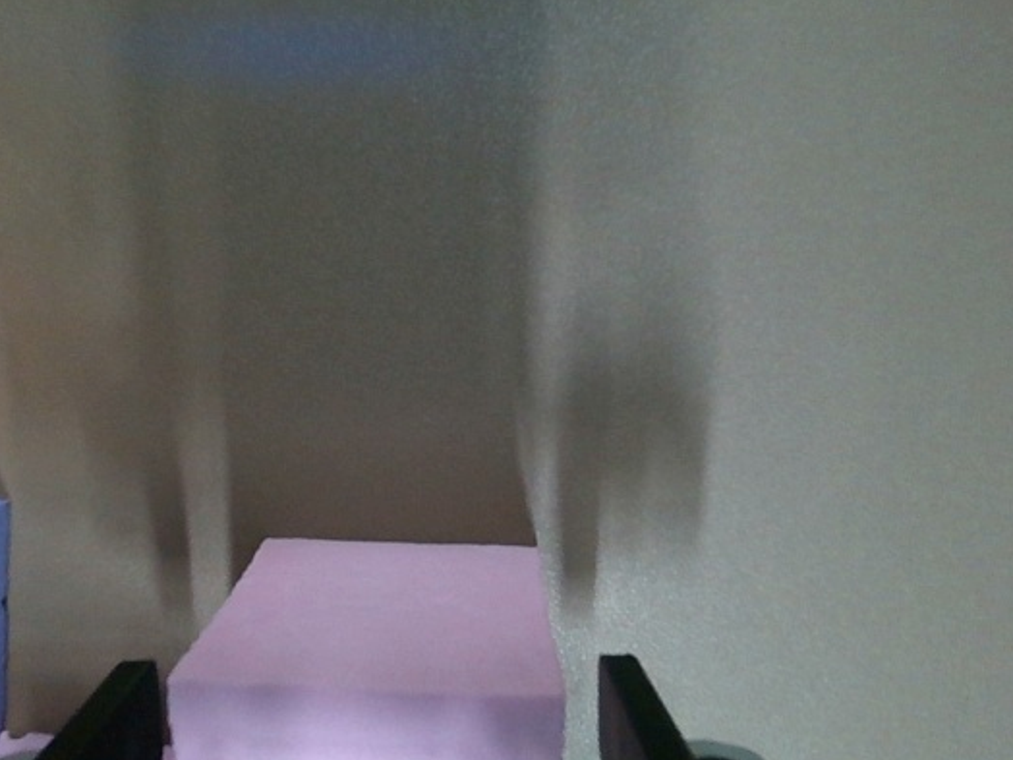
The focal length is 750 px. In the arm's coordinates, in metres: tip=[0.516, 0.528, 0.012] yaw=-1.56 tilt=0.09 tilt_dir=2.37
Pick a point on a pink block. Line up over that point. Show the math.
Pink block: pixel (370, 701)
Where the gripper would land: (380, 666)
Offset right in the image ≈ 0.004 m
Offset up in the image ≈ 0.021 m (measured in the arm's xy plane; from this camera angle, the point appears below the landing spot)
Image right, in the arm's axes = (cos(yaw), sin(yaw)) = (cos(-1.56), sin(-1.56)) = (0.011, -1.000)
Image up, in the arm's axes = (-sin(yaw), cos(yaw)) = (1.000, 0.011)
Move = offset right × image right + offset up × image up = 0.004 × (0.011, -1.000) + 0.021 × (1.000, 0.011) = (0.021, -0.004) m
Goal = tip + move = (0.516, 0.528) + (0.021, -0.004) = (0.537, 0.524) m
Distance to move = √(0.021² + (-0.004)²) = 0.021 m
Lined up before moving (within 0.02 m)? 0.021 ≥ 0.02, so no
